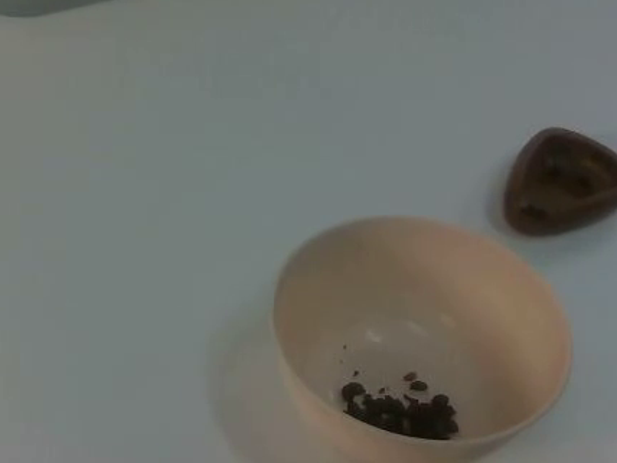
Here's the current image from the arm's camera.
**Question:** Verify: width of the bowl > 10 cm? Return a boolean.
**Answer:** true

